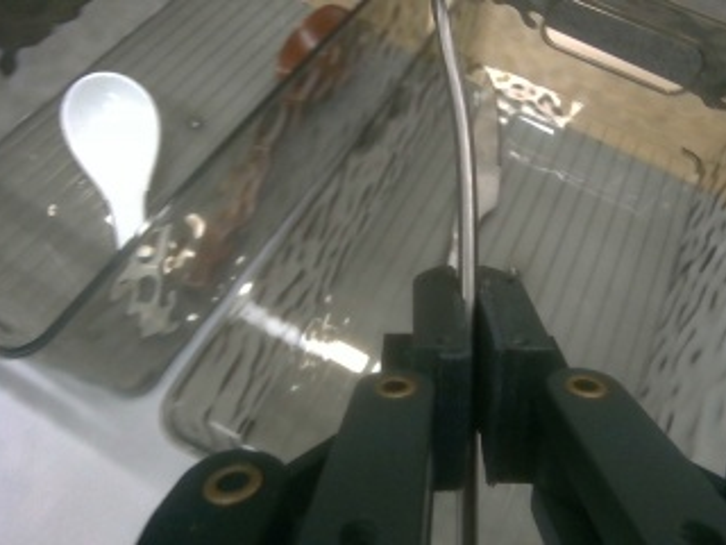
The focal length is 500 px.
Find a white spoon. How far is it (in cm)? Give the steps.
Position in the image: (107, 112)
Endpoints: (85, 170), (160, 133)
Size in the image = sqrt((160 - 85)^2 + (170 - 133)^2) = 84 px
Real size ≈ 3.8 cm
Depth = focal length * real size / size in the image = 500 * 3.8 / 84 = 22.6 cm
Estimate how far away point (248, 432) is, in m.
0.204
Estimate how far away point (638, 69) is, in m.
0.262
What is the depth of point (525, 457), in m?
0.077
